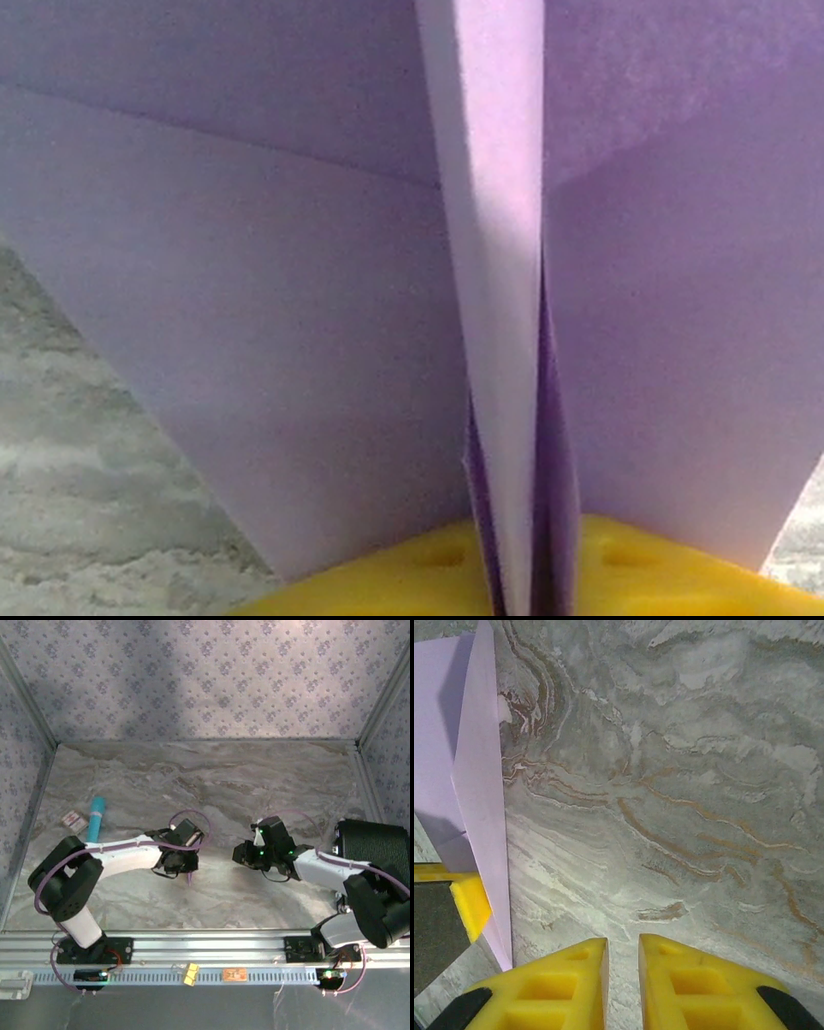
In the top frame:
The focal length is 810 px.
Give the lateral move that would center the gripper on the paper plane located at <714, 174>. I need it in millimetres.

Right by 16 mm

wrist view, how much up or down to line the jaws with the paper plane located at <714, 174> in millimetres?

Up by 48 mm

